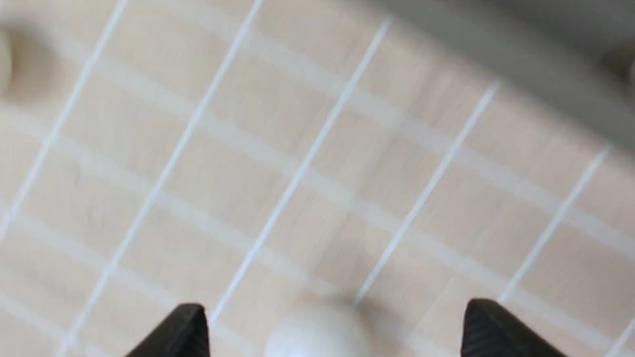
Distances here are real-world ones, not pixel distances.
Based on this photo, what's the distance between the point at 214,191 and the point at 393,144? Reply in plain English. Roughly 7.7 centimeters in a straight line.
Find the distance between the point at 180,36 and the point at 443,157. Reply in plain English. Roughly 11.8 centimeters.
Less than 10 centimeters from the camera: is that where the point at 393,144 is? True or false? False.
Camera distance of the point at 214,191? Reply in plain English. 25.0 centimeters, roughly.
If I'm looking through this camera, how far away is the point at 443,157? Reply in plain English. Roughly 24.1 centimeters.
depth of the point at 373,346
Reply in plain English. Maybe 25.0 centimeters.
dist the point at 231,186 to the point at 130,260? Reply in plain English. That's roughly 5.5 centimeters.
